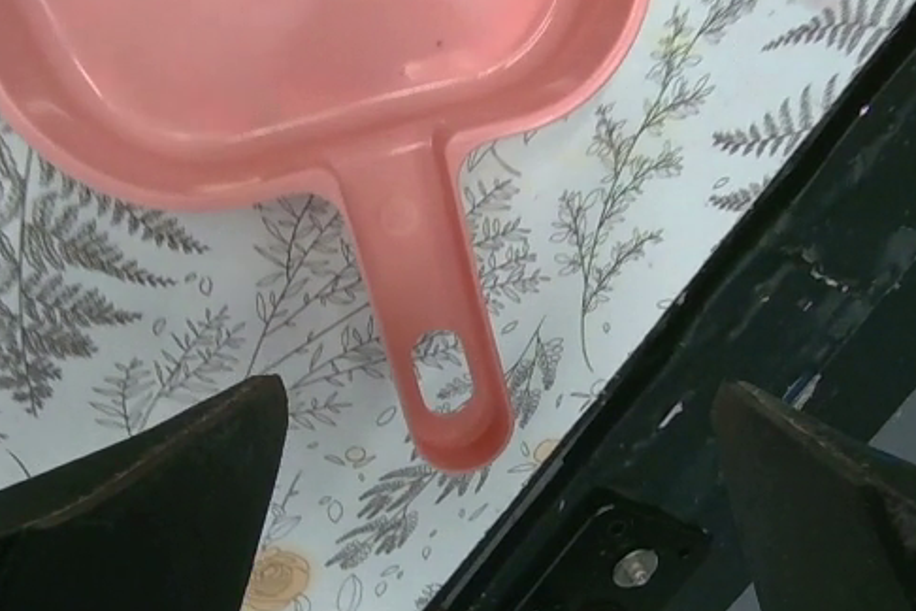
If this photo were flipped horizontally, which side would the pink dustpan at (213, 27) be on, right or left?
Answer: right
To correct an aim that landed on the dustpan handle at (402, 206) when the pink dustpan at (213, 27) was the target, which way in the image should it move, right or left?
Answer: left
Trimming the image upward from its lower edge, which of the pink dustpan at (213, 27) or the dustpan handle at (402, 206) is the first to be trimmed off?
Answer: the dustpan handle
